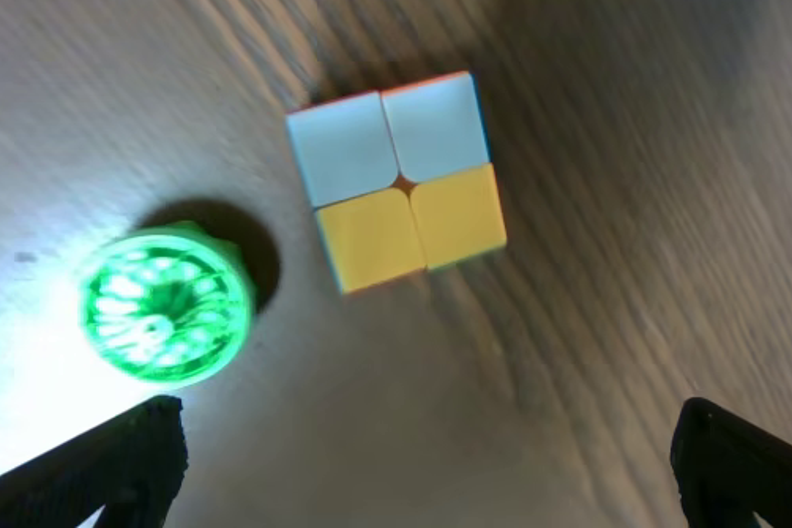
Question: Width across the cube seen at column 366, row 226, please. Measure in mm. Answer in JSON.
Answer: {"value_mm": 23}

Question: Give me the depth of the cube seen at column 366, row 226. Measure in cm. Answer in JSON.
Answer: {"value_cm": 13.4}

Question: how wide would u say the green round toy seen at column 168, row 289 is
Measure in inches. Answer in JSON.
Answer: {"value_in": 1.9}

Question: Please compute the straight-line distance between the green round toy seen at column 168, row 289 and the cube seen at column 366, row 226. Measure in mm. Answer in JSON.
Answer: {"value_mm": 66}

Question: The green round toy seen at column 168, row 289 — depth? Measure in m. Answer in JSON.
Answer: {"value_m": 0.152}

